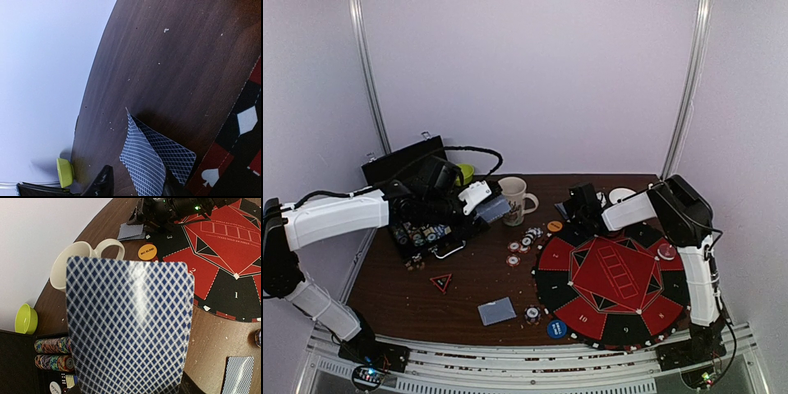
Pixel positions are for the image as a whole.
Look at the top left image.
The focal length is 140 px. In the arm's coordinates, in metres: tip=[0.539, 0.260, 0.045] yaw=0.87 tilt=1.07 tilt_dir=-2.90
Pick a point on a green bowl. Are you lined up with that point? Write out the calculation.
Green bowl: at (64, 171)
Where the gripper would land if lowered straight down: (151, 166)
Error right in the image ≈ -0.370 m
Error up in the image ≈ -0.142 m
Image right, in the arm's axes = (cos(yaw), sin(yaw)) = (cos(0.87), sin(0.87)) = (0.645, 0.764)
Image up, in the arm's axes = (-sin(yaw), cos(yaw)) = (-0.764, 0.645)
Move = error right * image right + error up * image up = -0.370 * (0.645, 0.764) + (-0.142) * (-0.764, 0.645) = (-0.130, -0.374) m
Target = tip + move = (0.539, 0.260) + (-0.130, -0.374) = (0.409, -0.114) m
Distance to move = sqrt((-0.130)^2 + (-0.374)^2) = 0.396 m
Lined up (within 0.02 m)? 0.396 >= 0.02, so no
